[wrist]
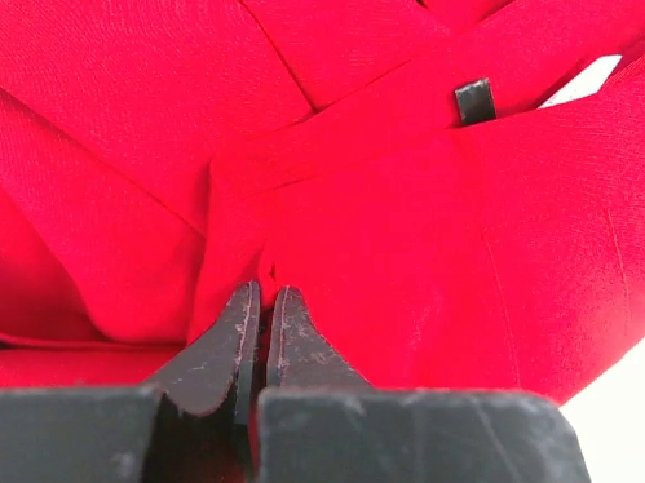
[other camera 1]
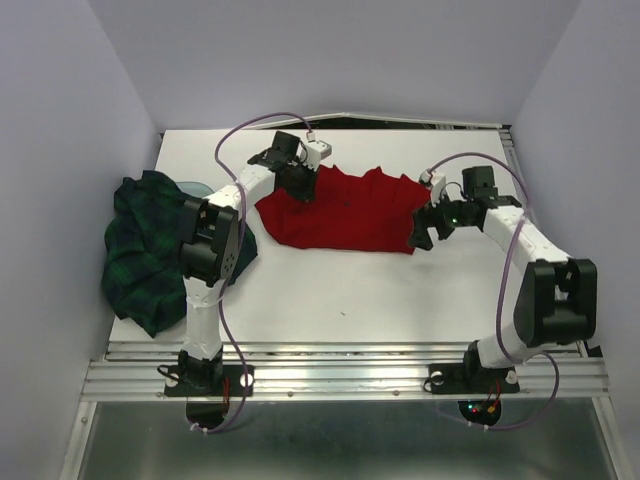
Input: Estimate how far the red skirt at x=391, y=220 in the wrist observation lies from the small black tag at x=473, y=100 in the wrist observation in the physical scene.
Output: approximately 4.7 centimetres
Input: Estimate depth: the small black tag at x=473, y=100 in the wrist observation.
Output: approximately 16.8 centimetres
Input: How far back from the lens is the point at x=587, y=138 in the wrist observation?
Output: approximately 16.9 centimetres
